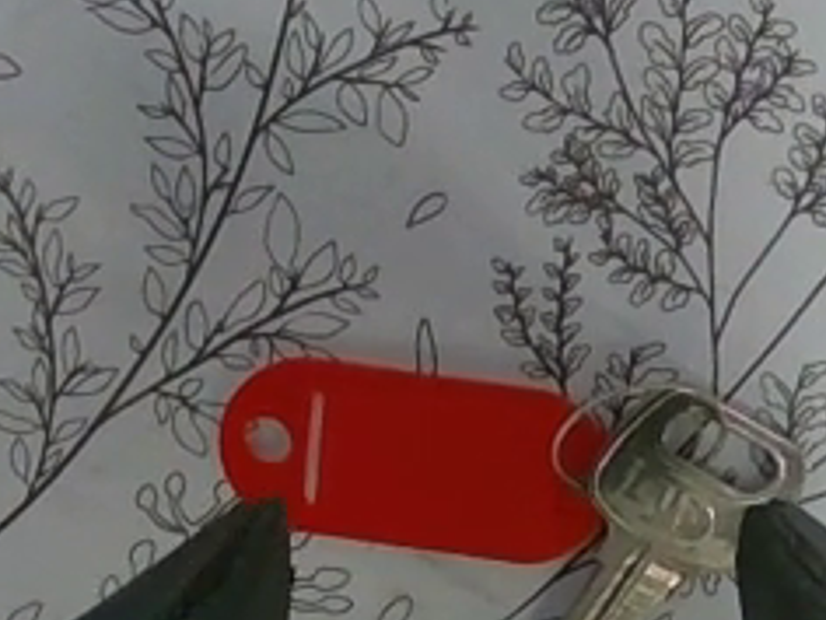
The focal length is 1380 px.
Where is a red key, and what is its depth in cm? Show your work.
Location: (397, 457)
Opposite edges: (221, 435), (582, 482)
Apparent size = sqrt((582 - 221)**2 + (482 - 435)**2) = 364 px
Actual size ~ 4.5 cm
Distance = focal length * actual size / apparent size = 1380 * 4.5 / 364 = 17.1 cm
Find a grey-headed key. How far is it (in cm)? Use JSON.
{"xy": [670, 509], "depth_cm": 16.7}
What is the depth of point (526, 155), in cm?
16.2
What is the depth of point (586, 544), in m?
0.171
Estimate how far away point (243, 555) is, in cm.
12.7
